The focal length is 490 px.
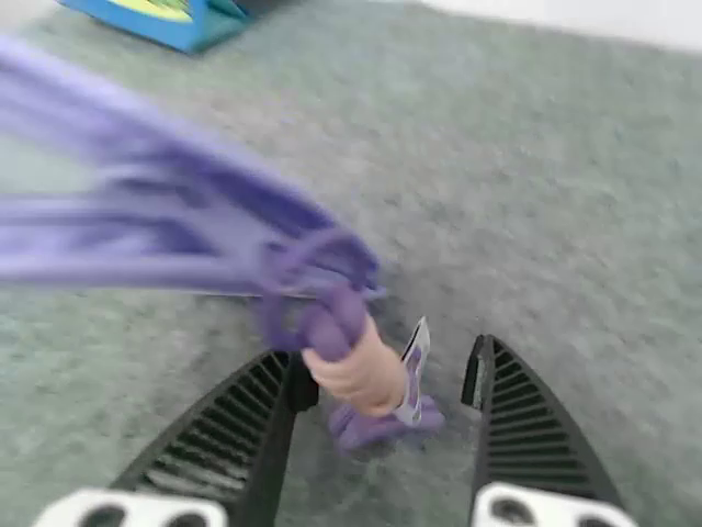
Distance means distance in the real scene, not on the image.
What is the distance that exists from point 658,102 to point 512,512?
0.328 metres

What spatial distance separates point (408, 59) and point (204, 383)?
28.8cm

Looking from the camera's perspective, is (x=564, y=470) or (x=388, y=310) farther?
(x=388, y=310)

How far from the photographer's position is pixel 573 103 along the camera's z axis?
1.077 feet

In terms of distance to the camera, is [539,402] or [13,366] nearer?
[539,402]

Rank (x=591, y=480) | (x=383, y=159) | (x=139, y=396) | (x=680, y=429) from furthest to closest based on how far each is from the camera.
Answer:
(x=383, y=159) → (x=139, y=396) → (x=680, y=429) → (x=591, y=480)

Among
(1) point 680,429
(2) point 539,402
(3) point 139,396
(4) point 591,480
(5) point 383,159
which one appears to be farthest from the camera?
(5) point 383,159

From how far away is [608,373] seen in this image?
0.211 m

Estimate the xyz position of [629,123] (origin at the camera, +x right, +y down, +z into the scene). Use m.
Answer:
(0.166, -0.087, 0.309)

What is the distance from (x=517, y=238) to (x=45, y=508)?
0.251m

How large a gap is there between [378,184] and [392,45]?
0.544ft

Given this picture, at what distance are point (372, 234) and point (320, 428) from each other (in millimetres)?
112

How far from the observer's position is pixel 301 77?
392 mm

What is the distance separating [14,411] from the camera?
0.779 feet

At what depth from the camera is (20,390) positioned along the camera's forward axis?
0.244 meters

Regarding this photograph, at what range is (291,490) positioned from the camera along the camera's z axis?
19.9 centimetres

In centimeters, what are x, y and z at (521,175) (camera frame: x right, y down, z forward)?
(9.4, -5.2, 29.2)

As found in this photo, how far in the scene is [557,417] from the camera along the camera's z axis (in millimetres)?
96

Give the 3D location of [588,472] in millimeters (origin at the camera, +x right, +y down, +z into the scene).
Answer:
(37, 34, 82)

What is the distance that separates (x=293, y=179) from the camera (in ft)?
1.037

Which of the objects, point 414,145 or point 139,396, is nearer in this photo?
point 139,396

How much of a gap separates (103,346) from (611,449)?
239 millimetres

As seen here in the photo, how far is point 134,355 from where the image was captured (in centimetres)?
24.9
